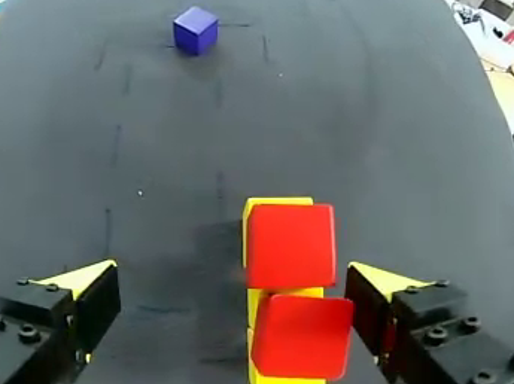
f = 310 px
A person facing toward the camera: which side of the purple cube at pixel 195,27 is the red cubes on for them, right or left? left
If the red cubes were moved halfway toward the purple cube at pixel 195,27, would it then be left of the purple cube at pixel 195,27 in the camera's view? no
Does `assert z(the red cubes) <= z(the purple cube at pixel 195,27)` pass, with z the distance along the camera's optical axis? yes
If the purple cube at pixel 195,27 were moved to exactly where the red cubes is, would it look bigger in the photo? yes
